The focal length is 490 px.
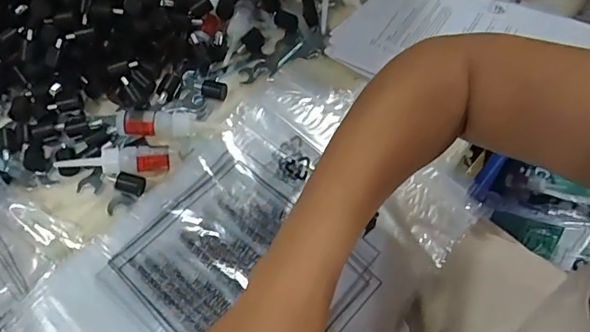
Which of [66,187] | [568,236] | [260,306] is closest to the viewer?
[260,306]

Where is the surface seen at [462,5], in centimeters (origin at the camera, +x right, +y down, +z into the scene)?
(20.2, -19.3, 59.0)

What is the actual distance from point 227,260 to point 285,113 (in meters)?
0.161

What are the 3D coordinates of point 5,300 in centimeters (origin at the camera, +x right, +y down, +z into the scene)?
(-25.3, 11.7, 43.0)

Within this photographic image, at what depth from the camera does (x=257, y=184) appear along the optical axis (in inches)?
18.87

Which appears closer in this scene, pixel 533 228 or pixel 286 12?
pixel 286 12

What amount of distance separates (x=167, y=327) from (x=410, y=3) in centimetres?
44.8

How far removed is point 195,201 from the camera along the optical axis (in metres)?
0.472

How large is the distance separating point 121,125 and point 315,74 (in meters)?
0.213

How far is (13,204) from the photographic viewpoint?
0.451 meters

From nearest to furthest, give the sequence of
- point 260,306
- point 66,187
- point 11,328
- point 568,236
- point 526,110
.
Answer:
point 260,306 < point 526,110 < point 11,328 < point 66,187 < point 568,236

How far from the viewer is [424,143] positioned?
312 millimetres

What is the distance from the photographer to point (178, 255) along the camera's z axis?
1.457 feet

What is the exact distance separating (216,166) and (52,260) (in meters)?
0.170

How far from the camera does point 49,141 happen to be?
0.516 meters

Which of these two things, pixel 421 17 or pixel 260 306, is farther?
pixel 421 17

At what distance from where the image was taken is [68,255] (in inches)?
17.36

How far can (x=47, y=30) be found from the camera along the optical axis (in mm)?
528

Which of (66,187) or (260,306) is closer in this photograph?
(260,306)

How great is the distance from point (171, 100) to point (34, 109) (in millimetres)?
147

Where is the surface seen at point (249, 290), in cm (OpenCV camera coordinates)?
(-2.3, 6.2, 24.4)

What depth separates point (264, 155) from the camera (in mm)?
497

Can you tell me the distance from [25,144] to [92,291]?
180 millimetres
